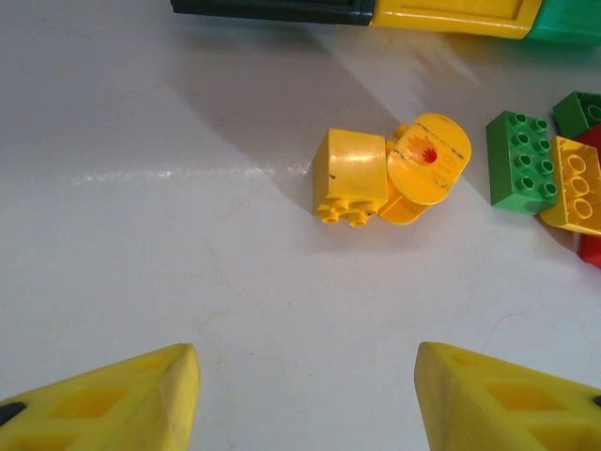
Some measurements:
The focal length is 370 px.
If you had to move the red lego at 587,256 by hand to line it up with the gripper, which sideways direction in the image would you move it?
left
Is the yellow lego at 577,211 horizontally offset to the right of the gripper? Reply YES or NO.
YES
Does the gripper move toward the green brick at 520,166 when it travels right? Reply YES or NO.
YES
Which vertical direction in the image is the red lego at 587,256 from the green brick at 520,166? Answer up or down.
down
